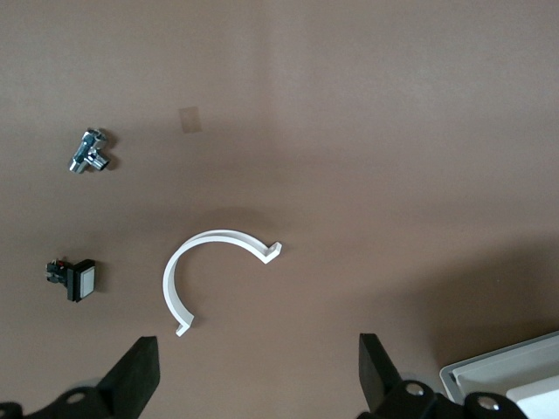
the small metal fitting located at (88, 150) L/R of the fingertips: Left
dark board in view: No
claw tip to the black switch distance: 38.6 cm
